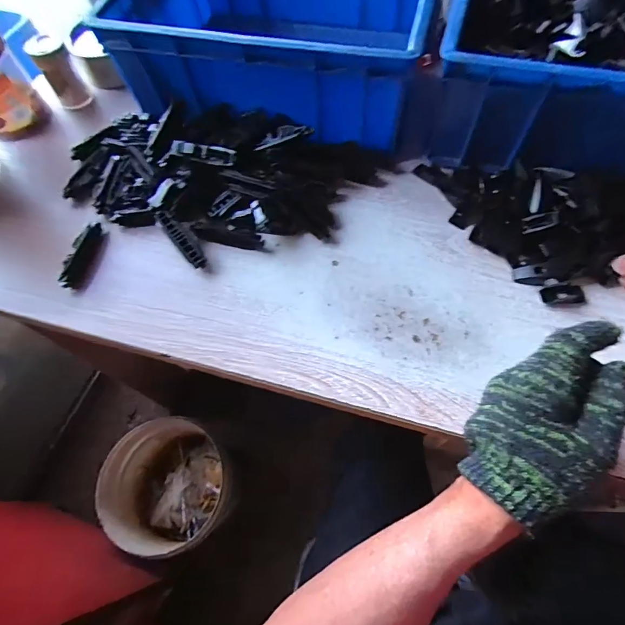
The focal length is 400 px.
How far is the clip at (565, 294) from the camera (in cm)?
37.2
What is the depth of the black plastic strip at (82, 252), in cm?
42.3
